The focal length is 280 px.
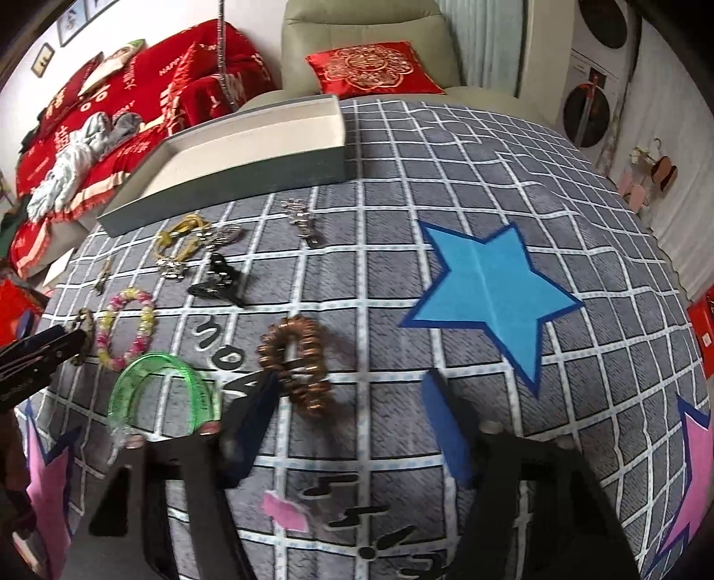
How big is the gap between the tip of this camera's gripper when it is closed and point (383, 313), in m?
0.042

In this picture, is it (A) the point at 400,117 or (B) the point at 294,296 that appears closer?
(B) the point at 294,296

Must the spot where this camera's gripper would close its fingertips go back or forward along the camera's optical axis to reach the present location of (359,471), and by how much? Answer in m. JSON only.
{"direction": "back", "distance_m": 0.023}

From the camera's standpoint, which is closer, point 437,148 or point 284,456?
point 284,456

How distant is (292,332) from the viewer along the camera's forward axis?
0.143m

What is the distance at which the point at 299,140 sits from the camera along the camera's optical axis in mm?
281

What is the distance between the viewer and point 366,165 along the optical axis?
0.238 meters

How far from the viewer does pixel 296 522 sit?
9.3cm

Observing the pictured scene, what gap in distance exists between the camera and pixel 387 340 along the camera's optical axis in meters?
0.141

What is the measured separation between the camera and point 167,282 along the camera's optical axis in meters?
0.177

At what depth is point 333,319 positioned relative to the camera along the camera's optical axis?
15.0cm

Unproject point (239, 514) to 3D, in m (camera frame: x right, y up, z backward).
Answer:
(-0.052, -0.099, -0.094)

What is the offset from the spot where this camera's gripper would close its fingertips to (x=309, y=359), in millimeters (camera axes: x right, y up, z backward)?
(-21, 9, -5)

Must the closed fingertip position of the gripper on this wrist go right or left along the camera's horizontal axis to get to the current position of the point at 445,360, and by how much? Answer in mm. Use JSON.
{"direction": "right", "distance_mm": 48}

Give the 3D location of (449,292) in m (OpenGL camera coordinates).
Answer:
(0.059, 0.007, -0.154)

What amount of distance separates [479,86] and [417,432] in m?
1.366

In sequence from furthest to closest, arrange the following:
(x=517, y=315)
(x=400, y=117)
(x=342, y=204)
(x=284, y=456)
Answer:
(x=400, y=117) > (x=342, y=204) > (x=517, y=315) > (x=284, y=456)

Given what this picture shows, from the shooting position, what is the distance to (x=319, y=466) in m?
0.108

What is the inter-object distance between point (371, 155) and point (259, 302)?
0.191 m

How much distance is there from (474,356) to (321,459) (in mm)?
92

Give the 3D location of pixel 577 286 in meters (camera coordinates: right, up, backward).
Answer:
(0.167, 0.014, -0.150)

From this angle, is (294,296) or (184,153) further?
(184,153)

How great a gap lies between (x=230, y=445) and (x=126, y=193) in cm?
36.4

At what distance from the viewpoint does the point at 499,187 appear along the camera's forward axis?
21.4 centimetres

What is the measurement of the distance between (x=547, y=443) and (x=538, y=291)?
4.74 inches

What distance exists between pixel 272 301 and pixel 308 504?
4.46 inches

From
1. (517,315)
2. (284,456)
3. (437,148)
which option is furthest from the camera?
(437,148)
